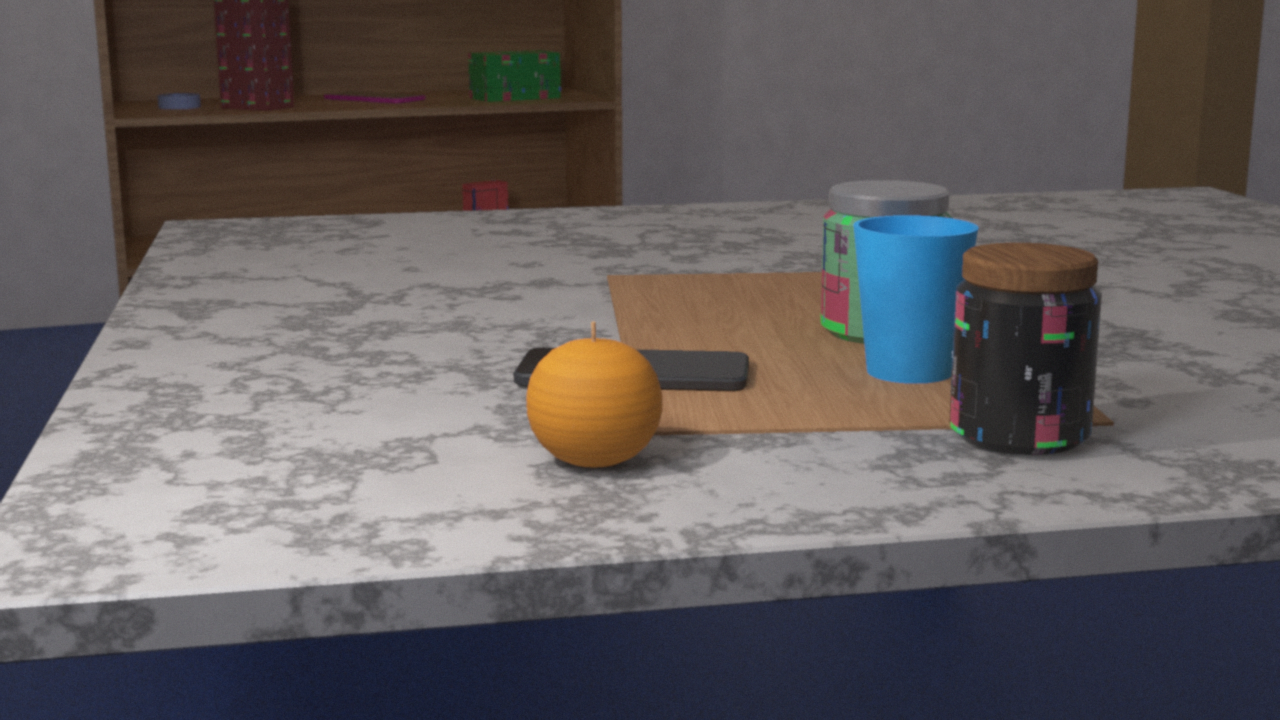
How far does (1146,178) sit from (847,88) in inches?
39.98

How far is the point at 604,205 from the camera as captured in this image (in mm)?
2641

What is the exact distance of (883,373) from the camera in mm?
980

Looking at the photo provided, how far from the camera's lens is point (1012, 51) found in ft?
15.310

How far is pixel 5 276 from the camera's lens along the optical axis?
3896 mm

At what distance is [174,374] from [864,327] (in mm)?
438

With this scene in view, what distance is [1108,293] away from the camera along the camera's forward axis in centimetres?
123.4

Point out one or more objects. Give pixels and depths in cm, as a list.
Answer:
- jar (1025, 347): 81.8 cm

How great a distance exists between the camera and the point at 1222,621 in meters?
2.223

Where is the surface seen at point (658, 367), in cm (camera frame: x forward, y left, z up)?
(98.1, -1.1, -0.5)

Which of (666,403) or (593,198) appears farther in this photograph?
(593,198)

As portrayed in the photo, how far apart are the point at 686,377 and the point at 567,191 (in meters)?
1.914

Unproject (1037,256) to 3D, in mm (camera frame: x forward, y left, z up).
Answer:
(836, -210, 55)

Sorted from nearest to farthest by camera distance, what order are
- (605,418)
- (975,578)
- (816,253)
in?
(975,578), (605,418), (816,253)

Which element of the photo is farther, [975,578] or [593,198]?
[593,198]

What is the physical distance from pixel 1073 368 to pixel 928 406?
119 mm

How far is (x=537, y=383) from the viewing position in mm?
809

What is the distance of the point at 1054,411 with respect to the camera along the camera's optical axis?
2.712ft
